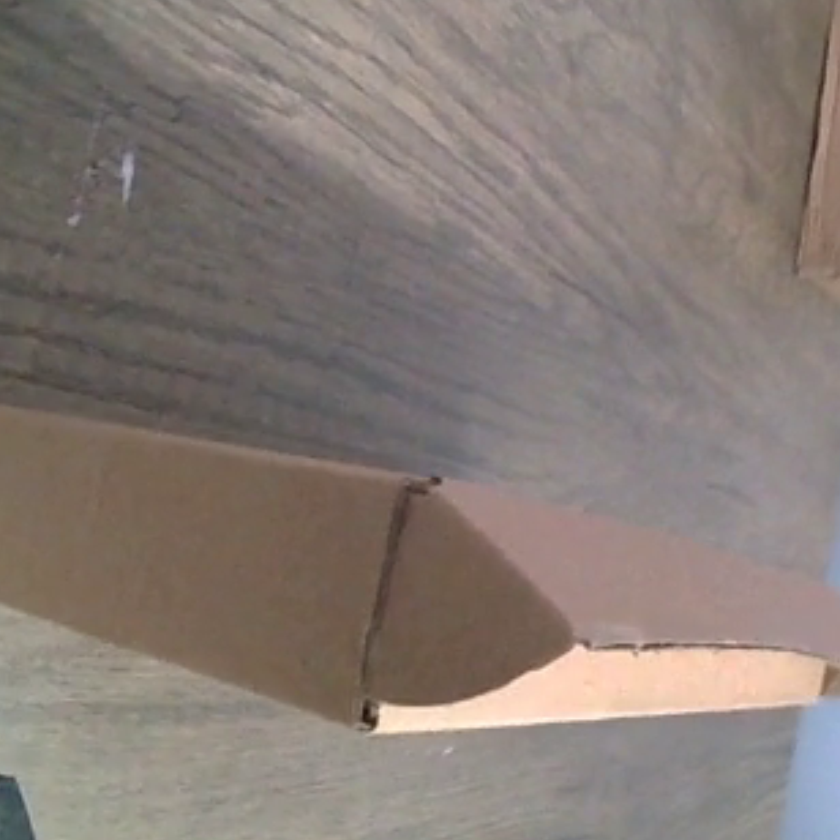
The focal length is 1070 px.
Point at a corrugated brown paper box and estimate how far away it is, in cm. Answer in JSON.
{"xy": [377, 598], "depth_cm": 12.8}
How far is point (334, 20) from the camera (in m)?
0.29
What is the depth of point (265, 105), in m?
0.28
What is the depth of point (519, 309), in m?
0.38
